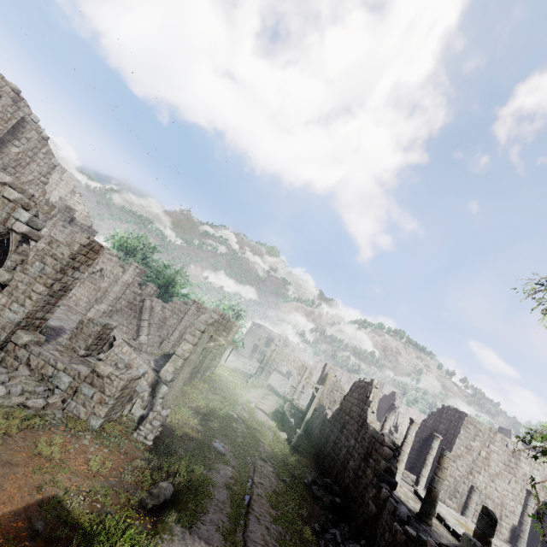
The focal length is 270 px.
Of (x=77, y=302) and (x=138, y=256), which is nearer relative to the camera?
(x=77, y=302)

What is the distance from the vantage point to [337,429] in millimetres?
19984

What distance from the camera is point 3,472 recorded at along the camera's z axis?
6.16 meters

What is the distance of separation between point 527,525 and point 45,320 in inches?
1222

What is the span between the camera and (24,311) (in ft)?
33.4

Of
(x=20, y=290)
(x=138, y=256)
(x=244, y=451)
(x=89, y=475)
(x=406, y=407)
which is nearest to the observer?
(x=89, y=475)

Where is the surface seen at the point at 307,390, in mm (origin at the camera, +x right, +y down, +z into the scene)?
(8332, 28793, 67500)

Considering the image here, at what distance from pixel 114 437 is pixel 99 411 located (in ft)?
3.52

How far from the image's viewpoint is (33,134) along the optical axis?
21609mm

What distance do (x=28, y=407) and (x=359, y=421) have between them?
16.4 meters

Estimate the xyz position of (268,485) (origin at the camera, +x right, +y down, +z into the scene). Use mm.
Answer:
(-208, 9416, 12125)

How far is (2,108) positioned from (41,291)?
17.7m

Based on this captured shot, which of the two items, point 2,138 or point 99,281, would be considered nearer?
point 2,138

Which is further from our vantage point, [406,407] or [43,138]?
[406,407]

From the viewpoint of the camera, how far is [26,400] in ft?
28.2

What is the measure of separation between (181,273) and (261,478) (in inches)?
1094

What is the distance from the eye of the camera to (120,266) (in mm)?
25625

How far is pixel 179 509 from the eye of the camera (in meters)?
7.93

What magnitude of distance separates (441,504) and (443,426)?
958 centimetres

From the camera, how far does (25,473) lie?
21.0 ft

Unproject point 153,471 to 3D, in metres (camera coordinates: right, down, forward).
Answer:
(-3.94, 6.50, 8.98)

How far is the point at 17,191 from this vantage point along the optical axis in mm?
12398

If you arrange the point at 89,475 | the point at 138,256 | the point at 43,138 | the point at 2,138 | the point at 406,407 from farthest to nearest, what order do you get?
the point at 406,407
the point at 138,256
the point at 43,138
the point at 2,138
the point at 89,475
